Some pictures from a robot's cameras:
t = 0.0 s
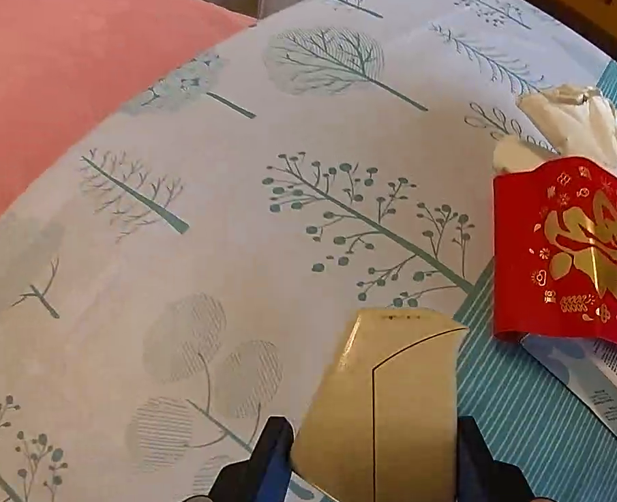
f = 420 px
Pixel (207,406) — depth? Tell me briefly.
About 6.5 inches from the camera.
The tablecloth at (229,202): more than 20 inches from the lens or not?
no
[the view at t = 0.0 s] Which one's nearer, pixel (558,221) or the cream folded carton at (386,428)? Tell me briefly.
The cream folded carton at (386,428) sits closer.
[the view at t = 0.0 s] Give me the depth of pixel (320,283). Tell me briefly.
I'd estimate 7.6 inches.
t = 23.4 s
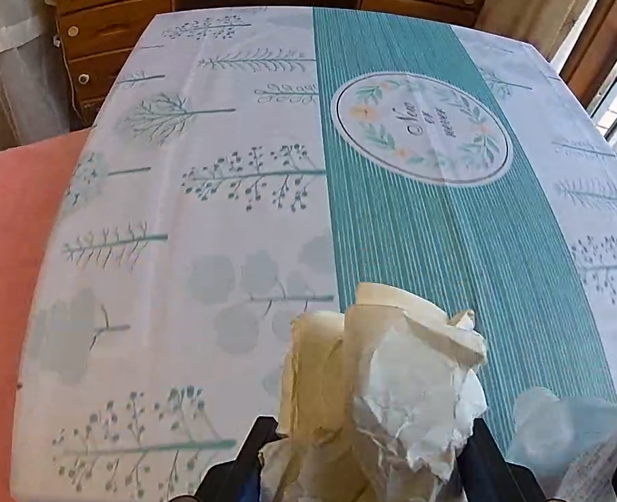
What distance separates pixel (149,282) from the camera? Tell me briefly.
I'd estimate 11.7 inches.
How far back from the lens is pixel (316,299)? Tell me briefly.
About 11.8 inches.
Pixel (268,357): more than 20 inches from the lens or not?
no
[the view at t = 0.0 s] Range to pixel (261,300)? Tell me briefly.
I'd say 7.4 inches.
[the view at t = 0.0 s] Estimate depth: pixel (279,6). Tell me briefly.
42.0 inches or so.
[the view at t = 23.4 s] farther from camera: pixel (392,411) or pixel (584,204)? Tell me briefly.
Pixel (584,204) is farther.
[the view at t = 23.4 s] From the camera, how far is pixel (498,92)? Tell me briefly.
Depth: 19.5 inches.
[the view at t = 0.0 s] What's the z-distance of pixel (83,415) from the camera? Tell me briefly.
6.2 inches from the camera.
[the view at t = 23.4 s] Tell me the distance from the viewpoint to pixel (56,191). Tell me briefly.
Depth: 20.2 inches.
